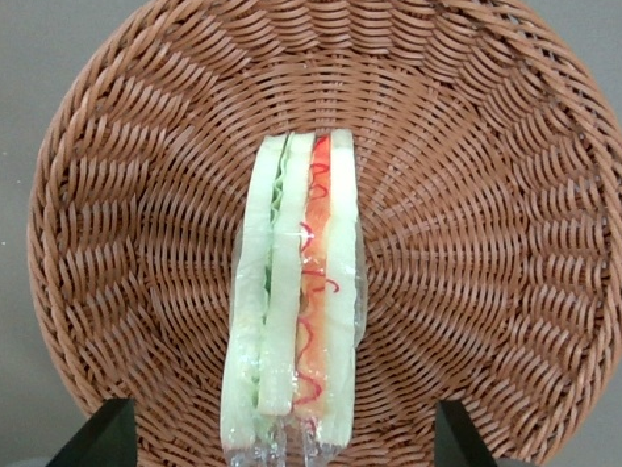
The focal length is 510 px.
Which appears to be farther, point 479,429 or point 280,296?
point 479,429

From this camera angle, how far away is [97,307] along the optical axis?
274mm

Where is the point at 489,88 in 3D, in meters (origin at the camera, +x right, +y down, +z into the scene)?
(0.089, -0.072, 0.253)

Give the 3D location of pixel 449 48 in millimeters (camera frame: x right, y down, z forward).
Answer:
(66, -89, 244)

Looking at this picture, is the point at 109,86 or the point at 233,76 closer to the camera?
the point at 109,86

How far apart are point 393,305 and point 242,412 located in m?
0.130

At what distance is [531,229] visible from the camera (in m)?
0.276

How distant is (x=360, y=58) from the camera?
0.267 metres

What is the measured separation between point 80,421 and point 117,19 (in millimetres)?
243

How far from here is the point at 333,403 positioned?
0.598 ft

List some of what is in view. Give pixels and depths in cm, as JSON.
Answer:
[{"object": "basket", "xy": [75, 186], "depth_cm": 25.4}]

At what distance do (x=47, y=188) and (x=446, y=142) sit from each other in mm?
199

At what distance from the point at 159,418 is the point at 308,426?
0.442 ft

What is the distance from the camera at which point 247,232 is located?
22.4 cm

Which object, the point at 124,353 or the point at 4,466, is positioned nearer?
the point at 124,353

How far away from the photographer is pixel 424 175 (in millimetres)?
272

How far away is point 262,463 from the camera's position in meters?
0.177

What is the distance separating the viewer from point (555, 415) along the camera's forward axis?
245 millimetres
